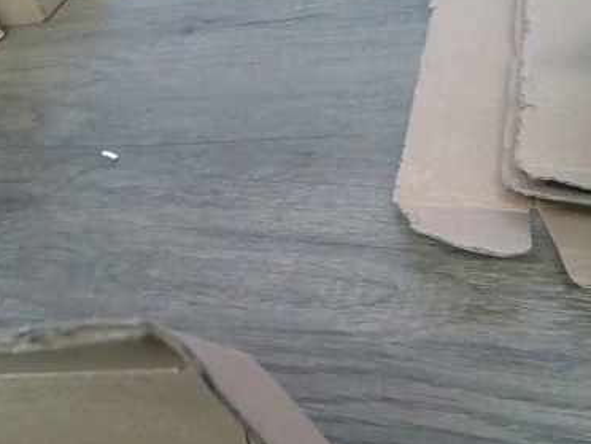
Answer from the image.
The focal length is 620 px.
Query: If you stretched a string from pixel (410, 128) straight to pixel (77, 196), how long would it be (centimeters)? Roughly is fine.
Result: around 19 cm
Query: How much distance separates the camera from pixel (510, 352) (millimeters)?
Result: around 226 mm
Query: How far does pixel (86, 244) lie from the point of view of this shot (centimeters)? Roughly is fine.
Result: around 32 cm
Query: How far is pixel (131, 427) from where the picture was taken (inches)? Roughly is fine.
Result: around 5 in
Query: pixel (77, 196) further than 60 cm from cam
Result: nope
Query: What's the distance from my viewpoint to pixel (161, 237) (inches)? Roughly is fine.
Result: around 12 in
